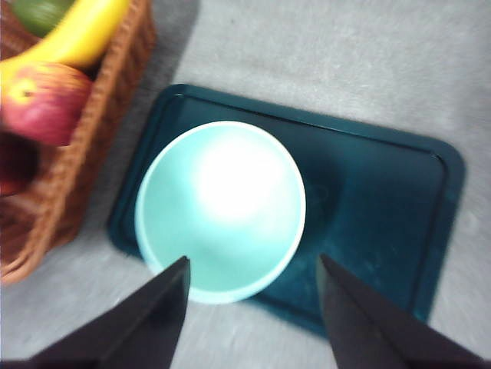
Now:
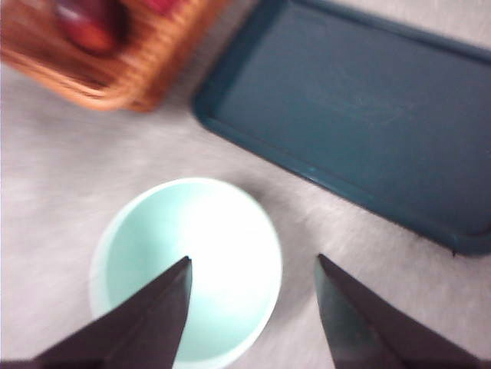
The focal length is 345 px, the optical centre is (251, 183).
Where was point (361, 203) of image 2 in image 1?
[278, 318]
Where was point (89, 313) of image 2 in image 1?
out of view
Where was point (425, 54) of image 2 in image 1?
[319, 144]
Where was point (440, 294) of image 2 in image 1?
out of view
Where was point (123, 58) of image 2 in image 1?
[34, 187]
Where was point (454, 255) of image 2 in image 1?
hidden
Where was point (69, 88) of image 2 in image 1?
out of view
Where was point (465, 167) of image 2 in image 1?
[370, 266]
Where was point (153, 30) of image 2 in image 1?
[57, 153]
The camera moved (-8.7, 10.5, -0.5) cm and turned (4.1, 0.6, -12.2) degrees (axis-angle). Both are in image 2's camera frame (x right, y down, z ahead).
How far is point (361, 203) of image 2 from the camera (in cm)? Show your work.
Match in image 1: (278, 318)
Lens distortion: small
Without the rotation = (278, 318) rotated by (-4.1, -0.6, 12.2) degrees = (242, 350)
Disparity in y = 350 − 203 = 147 px
Pixels from centre = 350 − 183 = 167 px
Depth = (focal length × move down − pixels from centre × move ahead) / disparity = (345 × 10.5 − 167 × (-0.5)) / 147 = (3622.5 − (-83.5)) / 147 = 3706 / 147 = 25.2 cm
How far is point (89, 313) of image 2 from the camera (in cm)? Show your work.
Match in image 1: out of view, so can't triangulate
Depth by eye ≈ 27.1 cm
